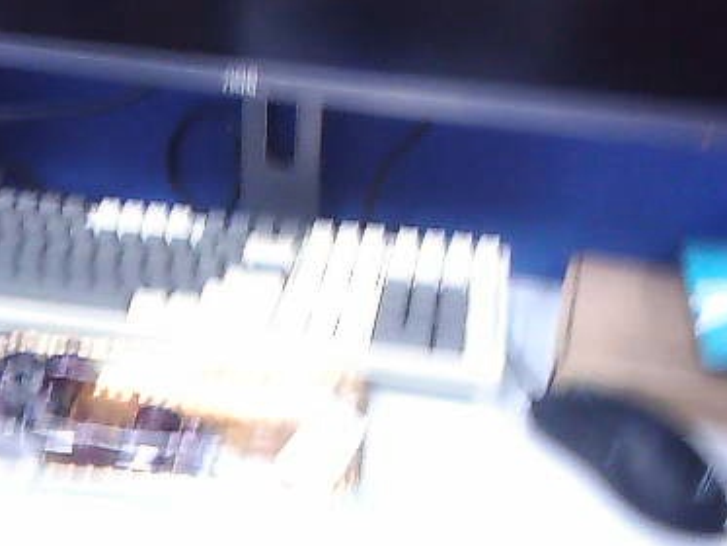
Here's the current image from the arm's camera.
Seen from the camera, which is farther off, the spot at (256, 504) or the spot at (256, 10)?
spot at (256, 10)
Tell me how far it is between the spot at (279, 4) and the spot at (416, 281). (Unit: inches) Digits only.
8.1
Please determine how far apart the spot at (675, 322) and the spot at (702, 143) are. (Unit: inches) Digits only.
5.3
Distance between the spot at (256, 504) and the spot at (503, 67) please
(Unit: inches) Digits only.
11.7
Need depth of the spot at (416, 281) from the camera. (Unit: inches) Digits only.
24.4
